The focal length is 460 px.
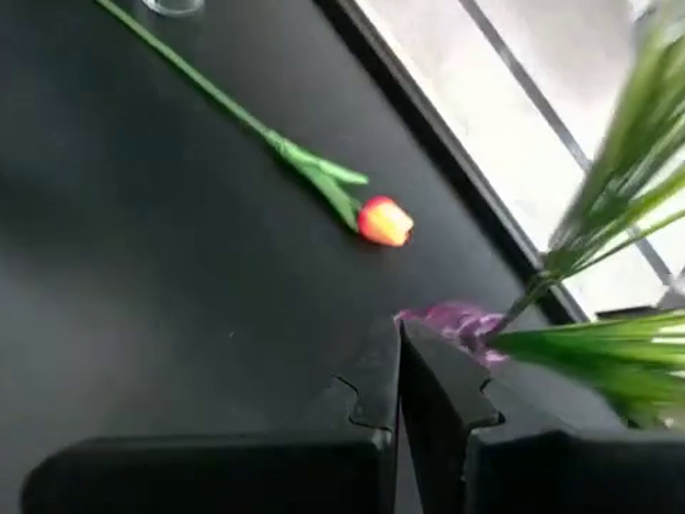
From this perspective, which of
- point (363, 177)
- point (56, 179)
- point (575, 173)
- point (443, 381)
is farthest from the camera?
point (575, 173)

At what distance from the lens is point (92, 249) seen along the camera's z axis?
0.343m

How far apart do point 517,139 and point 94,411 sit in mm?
1691

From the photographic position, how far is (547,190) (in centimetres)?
168.2

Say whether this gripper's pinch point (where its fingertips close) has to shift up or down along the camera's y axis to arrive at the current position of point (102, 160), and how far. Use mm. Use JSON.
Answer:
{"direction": "up", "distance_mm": 92}

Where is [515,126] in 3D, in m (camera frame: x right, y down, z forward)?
(0.652, -0.490, 1.706)

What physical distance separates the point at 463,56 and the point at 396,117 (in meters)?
1.427

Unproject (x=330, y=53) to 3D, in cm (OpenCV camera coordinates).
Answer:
(-1.1, -20.0, 45.4)

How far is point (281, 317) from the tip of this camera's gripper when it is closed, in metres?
0.279

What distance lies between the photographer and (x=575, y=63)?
1929 mm

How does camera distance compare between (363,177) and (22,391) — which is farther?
(363,177)

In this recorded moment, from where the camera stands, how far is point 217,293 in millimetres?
365

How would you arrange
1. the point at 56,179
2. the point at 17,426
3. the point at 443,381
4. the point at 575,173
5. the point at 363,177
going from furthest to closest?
the point at 575,173 → the point at 363,177 → the point at 56,179 → the point at 17,426 → the point at 443,381

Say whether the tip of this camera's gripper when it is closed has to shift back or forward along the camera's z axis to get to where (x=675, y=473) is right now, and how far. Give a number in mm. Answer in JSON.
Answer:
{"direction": "back", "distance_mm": 75}

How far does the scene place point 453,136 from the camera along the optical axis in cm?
46.5

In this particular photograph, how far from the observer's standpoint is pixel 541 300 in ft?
1.558

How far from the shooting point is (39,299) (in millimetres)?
324

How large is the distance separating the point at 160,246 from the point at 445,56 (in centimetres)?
157.7

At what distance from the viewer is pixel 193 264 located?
0.364 metres

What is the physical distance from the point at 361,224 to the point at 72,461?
37.0 centimetres

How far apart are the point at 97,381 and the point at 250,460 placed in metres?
0.338

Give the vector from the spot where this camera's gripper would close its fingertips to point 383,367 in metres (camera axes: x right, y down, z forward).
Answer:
(-0.008, 0.000, -0.031)

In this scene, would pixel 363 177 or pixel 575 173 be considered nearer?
pixel 363 177

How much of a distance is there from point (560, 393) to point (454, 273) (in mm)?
165

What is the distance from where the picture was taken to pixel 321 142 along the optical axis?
1.404 feet

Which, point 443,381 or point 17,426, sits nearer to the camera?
point 443,381

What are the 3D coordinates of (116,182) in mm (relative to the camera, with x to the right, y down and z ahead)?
(-172, -57, 360)
